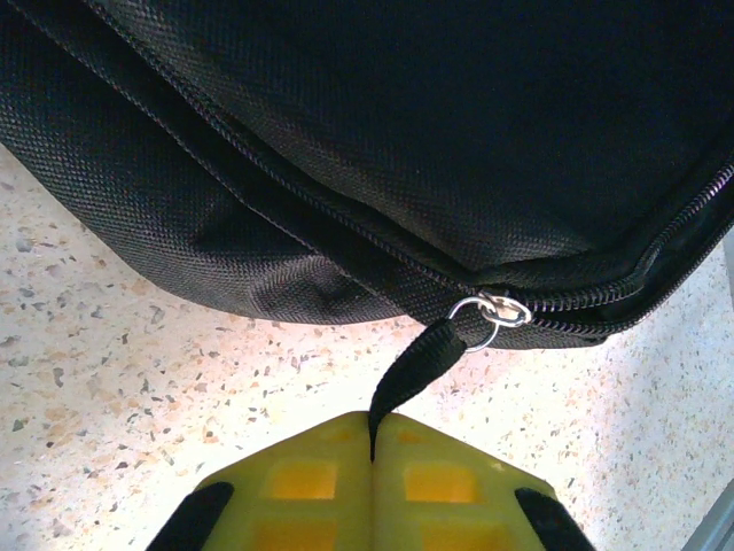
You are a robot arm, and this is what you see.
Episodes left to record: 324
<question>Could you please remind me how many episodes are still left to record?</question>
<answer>324 episodes</answer>
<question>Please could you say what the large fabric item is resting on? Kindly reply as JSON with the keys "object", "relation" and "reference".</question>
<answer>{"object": "black bag", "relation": "on", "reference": "speckled surface"}</answer>
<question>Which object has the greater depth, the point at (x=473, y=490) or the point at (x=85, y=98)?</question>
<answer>point at (x=85, y=98)</answer>
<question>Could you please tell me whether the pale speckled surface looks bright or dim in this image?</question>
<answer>It looks very bright, with some areas close to washed out.</answer>
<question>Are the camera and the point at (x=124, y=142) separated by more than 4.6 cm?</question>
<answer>Yes.</answer>
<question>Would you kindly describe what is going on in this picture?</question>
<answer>A black fabric bag with a zipper lies on a pale speckled surface. A yellow gripper reaches in from the bottom of the view, and its tips meet at the short strap attached to the zipper's metal ring.</answer>
